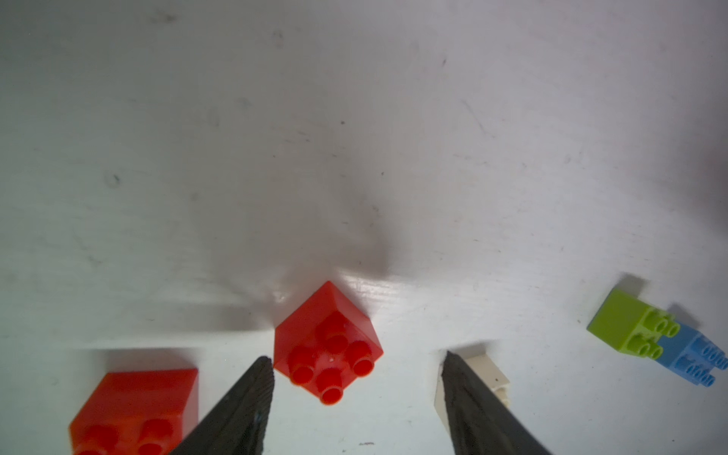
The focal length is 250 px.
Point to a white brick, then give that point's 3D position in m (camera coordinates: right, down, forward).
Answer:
(492, 374), at (0.074, 0.078, 0.141)

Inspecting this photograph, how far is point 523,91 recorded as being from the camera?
10.3cm

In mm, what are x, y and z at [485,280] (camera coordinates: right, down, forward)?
(65, 27, 131)

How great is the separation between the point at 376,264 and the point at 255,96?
0.076 m

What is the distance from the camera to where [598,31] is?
103 millimetres

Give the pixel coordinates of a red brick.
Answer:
[327,347]

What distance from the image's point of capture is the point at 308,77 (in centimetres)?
8.4

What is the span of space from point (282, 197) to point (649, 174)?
18.7cm

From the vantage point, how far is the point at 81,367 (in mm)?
95

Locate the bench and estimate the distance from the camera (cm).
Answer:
(353, 137), 9.3 cm

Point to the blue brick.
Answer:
(693, 358)

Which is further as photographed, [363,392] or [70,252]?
[363,392]

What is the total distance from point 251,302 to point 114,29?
9.0 cm

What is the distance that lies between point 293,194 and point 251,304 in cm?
4.7

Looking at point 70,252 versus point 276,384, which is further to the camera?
point 276,384

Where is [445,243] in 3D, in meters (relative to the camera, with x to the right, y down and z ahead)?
(0.040, 0.009, 0.118)

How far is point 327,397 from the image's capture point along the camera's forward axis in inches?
3.90

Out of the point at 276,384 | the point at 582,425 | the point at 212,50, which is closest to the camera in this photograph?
the point at 212,50

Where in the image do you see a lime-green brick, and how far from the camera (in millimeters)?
(626, 323), 152 millimeters

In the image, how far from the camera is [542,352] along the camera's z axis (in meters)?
0.163

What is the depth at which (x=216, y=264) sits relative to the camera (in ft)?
0.314

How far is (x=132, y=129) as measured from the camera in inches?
3.01
